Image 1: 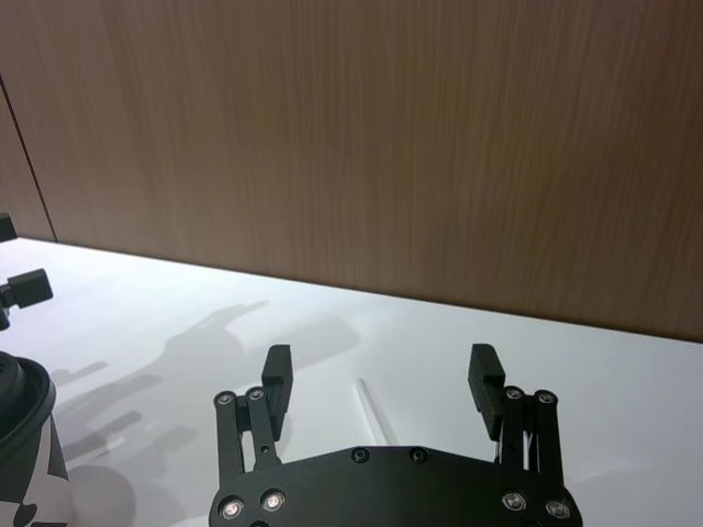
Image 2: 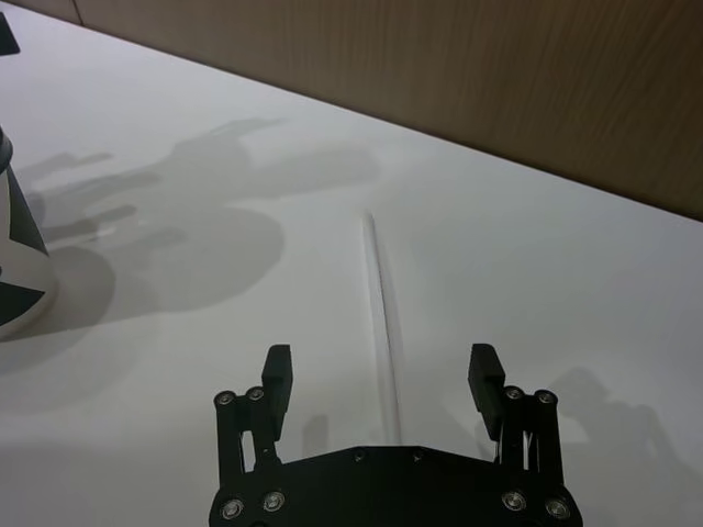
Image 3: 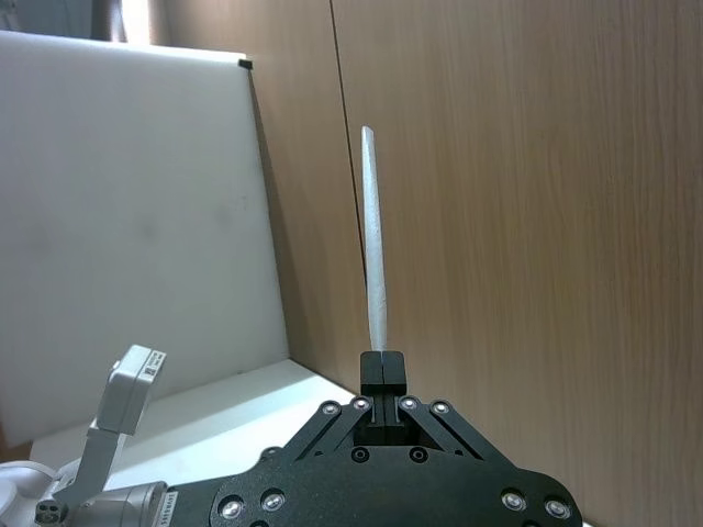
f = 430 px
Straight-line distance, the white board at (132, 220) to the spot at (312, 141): 15 inches.
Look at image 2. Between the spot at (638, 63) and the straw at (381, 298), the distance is 9 inches.
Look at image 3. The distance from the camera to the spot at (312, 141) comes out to 29 inches.
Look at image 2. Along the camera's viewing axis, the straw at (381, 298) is 10 inches out.
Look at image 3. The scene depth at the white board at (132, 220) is 32 inches.
